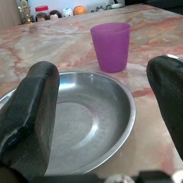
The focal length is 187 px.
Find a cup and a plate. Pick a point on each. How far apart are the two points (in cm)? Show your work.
Cup: pixel (111, 46), depth ≈ 30.8 cm
Plate: pixel (66, 124), depth ≈ 23.9 cm
Offset in the image plane ≈ 13.0 cm
Depth offset = 30.8 − 23.9 = 6.9 cm
Straight-line distance = √(offset in the image plane² + depth offset²) = √(13.0² + 6.9²) = 14.7 cm
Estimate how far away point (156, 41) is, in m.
0.454
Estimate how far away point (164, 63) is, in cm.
8.5
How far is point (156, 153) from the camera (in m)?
0.187
